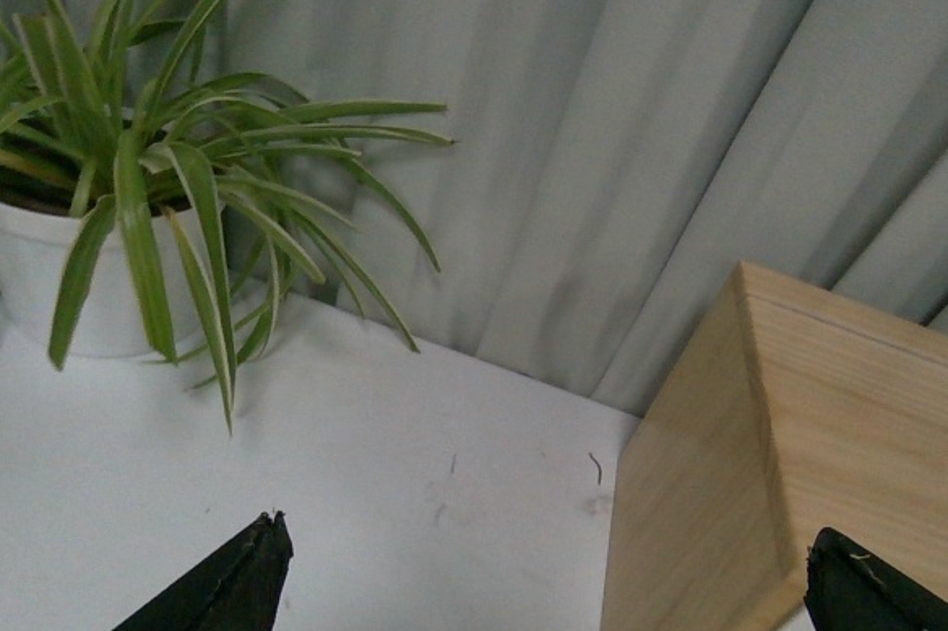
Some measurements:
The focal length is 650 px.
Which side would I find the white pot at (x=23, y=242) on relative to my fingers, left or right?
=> left
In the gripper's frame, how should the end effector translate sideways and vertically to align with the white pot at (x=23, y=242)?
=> left 294 millimetres / down 53 millimetres
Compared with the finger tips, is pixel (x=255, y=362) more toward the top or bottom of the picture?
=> top
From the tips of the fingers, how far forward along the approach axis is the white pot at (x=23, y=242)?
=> 315 millimetres
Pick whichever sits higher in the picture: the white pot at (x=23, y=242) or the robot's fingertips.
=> the white pot at (x=23, y=242)
